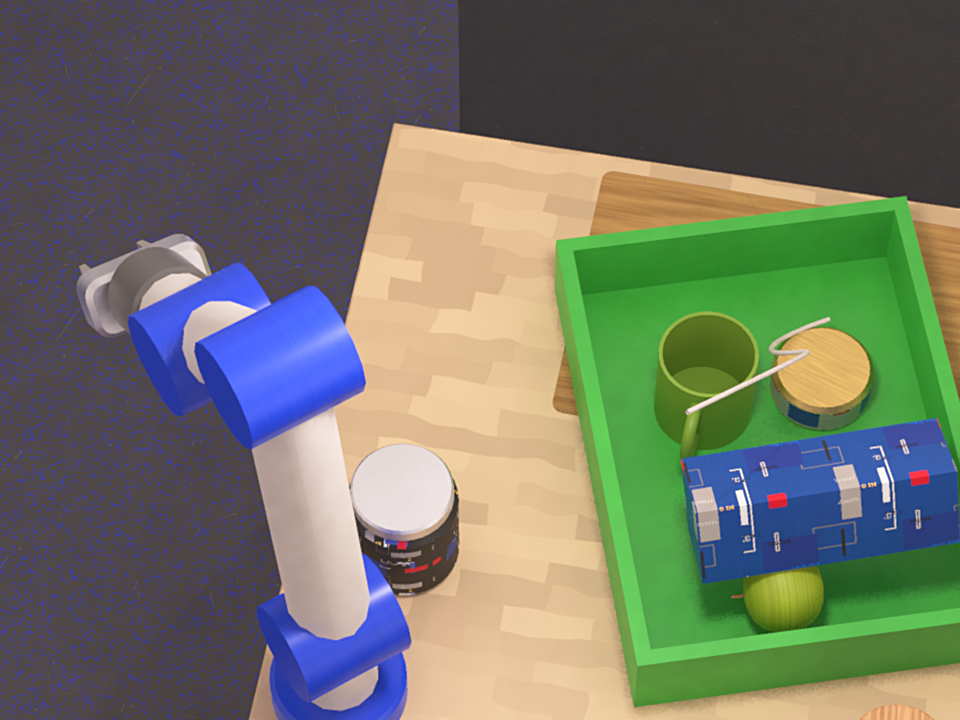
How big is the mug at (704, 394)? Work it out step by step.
True size: about 11.5 cm
Edge pixels: (700, 449), (712, 312)
Apparent size = sqrt((712 - 700)^2 + (449 - 312)^2) = 138 px
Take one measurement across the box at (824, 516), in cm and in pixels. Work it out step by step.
True size: about 9.9 cm
Edge pixels: (812, 438), (832, 562)
Apparent size = sqrt((832 - 812)^2 + (562 - 438)^2) = 126 px
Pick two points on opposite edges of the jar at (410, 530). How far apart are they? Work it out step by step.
True size: about 12.6 cm
Edge pixels: (394, 444), (422, 591)
Apparent size = sqrt((422 - 394)^2 + (591 - 444)^2) = 150 px
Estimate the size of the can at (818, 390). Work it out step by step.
True size: about 8.9 cm
Edge pixels: (809, 428), (834, 328)
Apparent size = sqrt((834 - 809)^2 + (428 - 328)^2) = 103 px
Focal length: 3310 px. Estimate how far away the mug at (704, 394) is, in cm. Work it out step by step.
Distance from the camera = focal length * true size / apparent size = 3310 * 11.5 / 138 = 275.8 cm
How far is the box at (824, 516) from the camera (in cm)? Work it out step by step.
Distance from the camera = focal length * true size / apparent size = 3310 * 9.9 / 126 = 260.1 cm
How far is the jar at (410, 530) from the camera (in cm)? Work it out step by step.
Distance from the camera = focal length * true size / apparent size = 3310 * 12.6 / 150 = 278.0 cm
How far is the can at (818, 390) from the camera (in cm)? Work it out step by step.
Distance from the camera = focal length * true size / apparent size = 3310 * 8.9 / 103 = 286.0 cm
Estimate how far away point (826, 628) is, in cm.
258.5
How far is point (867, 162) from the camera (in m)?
3.449
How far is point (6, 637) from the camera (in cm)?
363.5
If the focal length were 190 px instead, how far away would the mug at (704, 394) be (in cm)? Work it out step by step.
Distance from the camera = focal length * true size / apparent size = 190 * 11.5 / 138 = 15.8 cm
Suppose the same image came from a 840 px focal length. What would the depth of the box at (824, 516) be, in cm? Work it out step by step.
Distance from the camera = focal length * true size / apparent size = 840 * 9.9 / 126 = 66.0 cm
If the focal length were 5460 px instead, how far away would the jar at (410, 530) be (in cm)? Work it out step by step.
Distance from the camera = focal length * true size / apparent size = 5460 * 12.6 / 150 = 458.6 cm
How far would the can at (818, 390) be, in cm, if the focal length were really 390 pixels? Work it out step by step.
Distance from the camera = focal length * true size / apparent size = 390 * 8.9 / 103 = 33.7 cm
